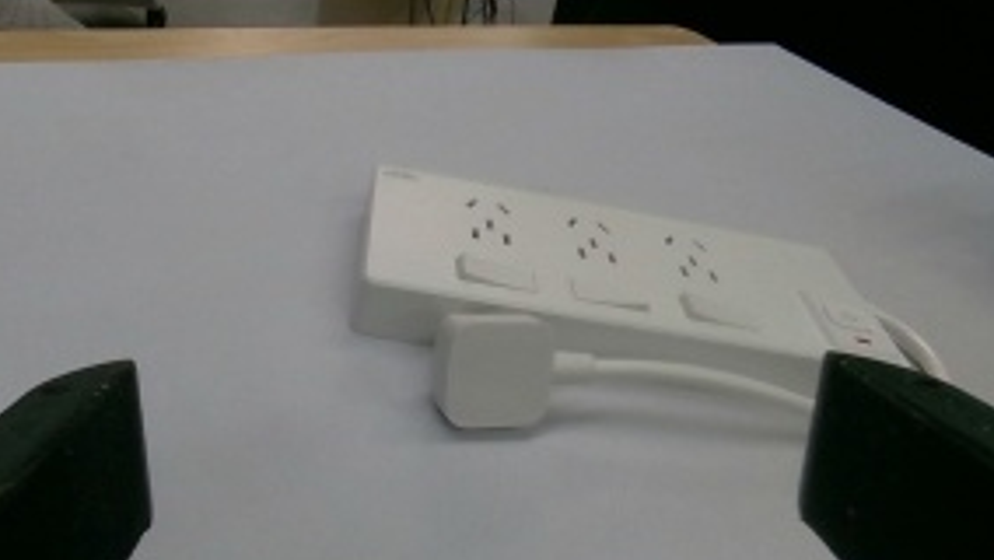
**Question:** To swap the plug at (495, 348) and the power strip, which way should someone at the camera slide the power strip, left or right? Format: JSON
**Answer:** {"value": "left"}

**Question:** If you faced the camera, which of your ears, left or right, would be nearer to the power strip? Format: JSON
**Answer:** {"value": "left"}

